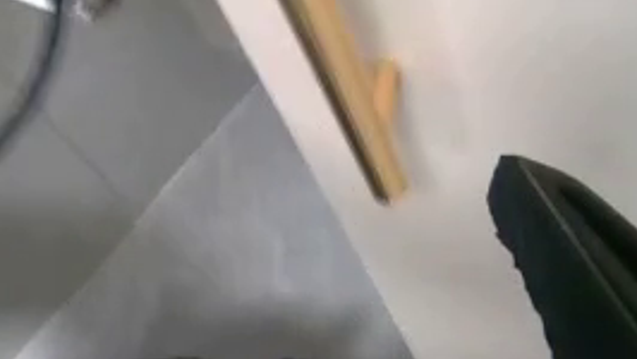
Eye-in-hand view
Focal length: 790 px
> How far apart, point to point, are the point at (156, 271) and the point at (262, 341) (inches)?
~7 inches
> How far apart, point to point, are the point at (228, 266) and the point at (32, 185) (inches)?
~10 inches
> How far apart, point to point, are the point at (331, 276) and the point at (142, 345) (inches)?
~9 inches
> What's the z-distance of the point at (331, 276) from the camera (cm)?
~89 centimetres
